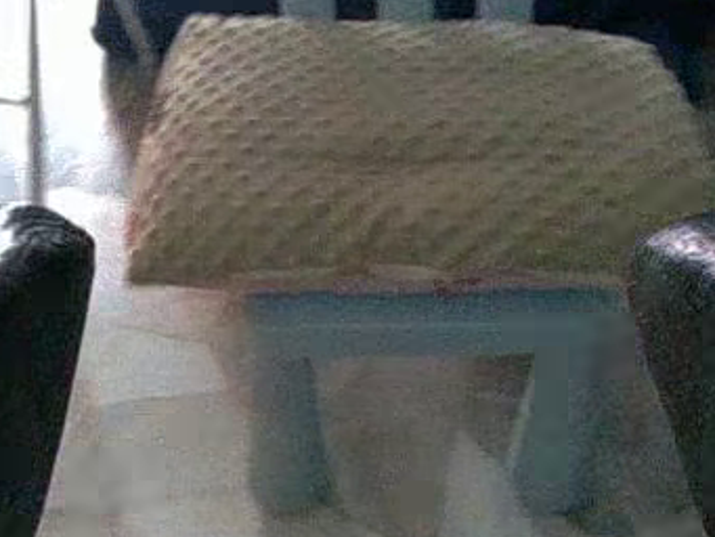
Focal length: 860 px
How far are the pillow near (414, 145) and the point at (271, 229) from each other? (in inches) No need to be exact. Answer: 5 inches
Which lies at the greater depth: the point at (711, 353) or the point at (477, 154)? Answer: the point at (477, 154)
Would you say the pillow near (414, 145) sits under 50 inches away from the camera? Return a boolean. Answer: true
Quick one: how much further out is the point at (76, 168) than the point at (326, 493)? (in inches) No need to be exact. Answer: 13 inches
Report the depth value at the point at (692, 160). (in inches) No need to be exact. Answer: 24 inches
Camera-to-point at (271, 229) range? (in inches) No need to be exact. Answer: 23 inches
